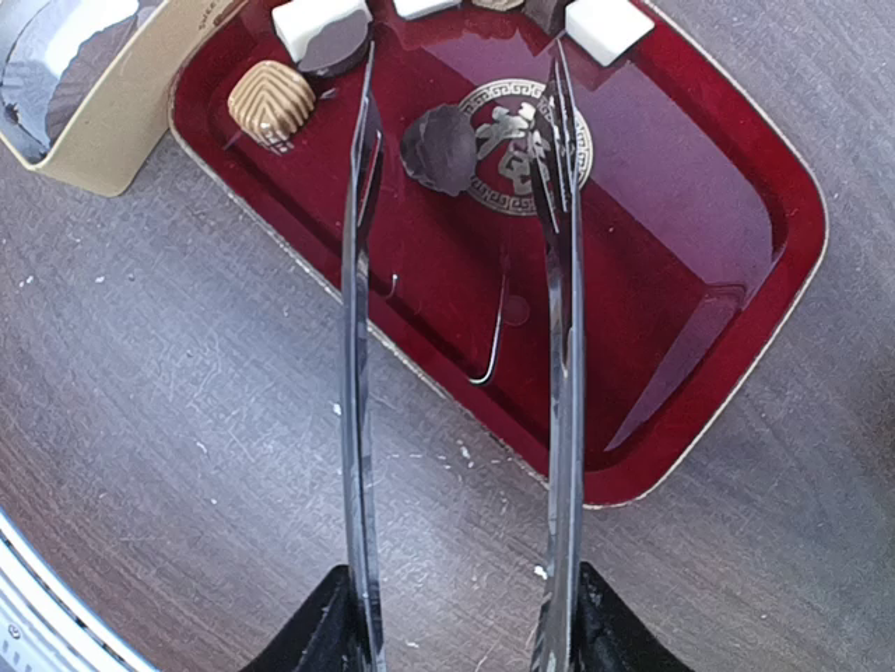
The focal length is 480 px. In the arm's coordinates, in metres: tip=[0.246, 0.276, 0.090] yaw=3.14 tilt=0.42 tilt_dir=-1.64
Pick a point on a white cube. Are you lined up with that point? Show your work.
White cube: pixel (607, 27)
Going straight down, the gripper lands at: (455, 480)
Gap right in the image ≈ 0.061 m
Gap up in the image ≈ 0.168 m
Image right, in the arm's axes = (cos(yaw), sin(yaw)) = (cos(3.14), sin(3.14)) = (-1.000, 0.002)
Image up, in the arm's axes = (-sin(yaw), cos(yaw)) = (-0.002, -1.000)
Move = gap right * image right + gap up * image up = 0.061 * (-1.000, 0.002) + 0.168 * (-0.002, -1.000) = (-0.061, -0.168) m
Target = tip + move = (0.246, 0.276) + (-0.061, -0.168) = (0.185, 0.108) m
Length of the move = sqrt((-0.061)^2 + (-0.168)^2) = 0.179 m
Lined up (within 0.02 m)? 0.179 >= 0.02, so no
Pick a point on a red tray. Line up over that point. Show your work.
Red tray: pixel (706, 220)
Going straight down, the gripper lands at: (455, 480)
Gap right in the image ≈ 0.103 m
Gap up in the image ≈ 0.098 m
Image right, in the arm's axes = (cos(yaw), sin(yaw)) = (cos(3.14), sin(3.14)) = (-1.000, 0.002)
Image up, in the arm's axes = (-sin(yaw), cos(yaw)) = (-0.002, -1.000)
Move = gap right * image right + gap up * image up = 0.103 * (-1.000, 0.002) + 0.098 * (-0.002, -1.000) = (-0.103, -0.098) m
Target = tip + move = (0.246, 0.276) + (-0.103, -0.098) = (0.143, 0.178) m
Length of the move = sqrt((-0.103)^2 + (-0.098)^2) = 0.142 m
Lined up to begin with (within 0.02 m)? 0.142 >= 0.02, so no
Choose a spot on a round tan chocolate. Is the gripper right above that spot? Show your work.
Round tan chocolate: pixel (271, 101)
Going straight down, the gripper lands at: (455, 480)
Gap right in the image ≈ -0.062 m
Gap up in the image ≈ 0.138 m
Image right, in the arm's axes = (cos(yaw), sin(yaw)) = (cos(3.14), sin(3.14)) = (-1.000, 0.002)
Image up, in the arm's axes = (-sin(yaw), cos(yaw)) = (-0.002, -1.000)
Move = gap right * image right + gap up * image up = -0.062 * (-1.000, 0.002) + 0.138 * (-0.002, -1.000) = (0.062, -0.138) m
Target = tip + move = (0.246, 0.276) + (0.062, -0.138) = (0.308, 0.138) m
Length of the move = sqrt(0.062^2 + (-0.138)^2) = 0.151 m
Lined up (within 0.02 m)? 0.151 >= 0.02, so no
